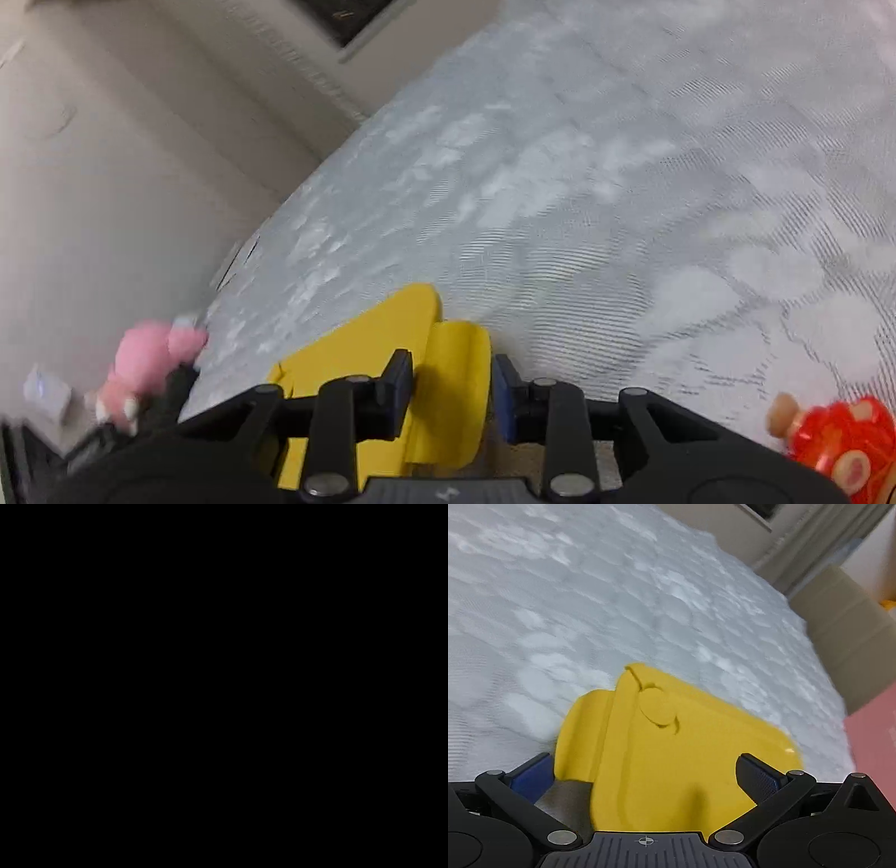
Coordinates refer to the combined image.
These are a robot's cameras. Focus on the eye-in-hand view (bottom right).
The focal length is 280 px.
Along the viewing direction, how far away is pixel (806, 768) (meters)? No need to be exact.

0.42

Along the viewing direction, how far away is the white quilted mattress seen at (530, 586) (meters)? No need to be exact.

0.29

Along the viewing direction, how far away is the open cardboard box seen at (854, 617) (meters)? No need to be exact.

0.94

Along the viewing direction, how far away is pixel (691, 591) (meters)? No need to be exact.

0.56

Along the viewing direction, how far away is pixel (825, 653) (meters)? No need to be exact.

0.99

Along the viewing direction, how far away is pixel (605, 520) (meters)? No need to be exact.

0.58

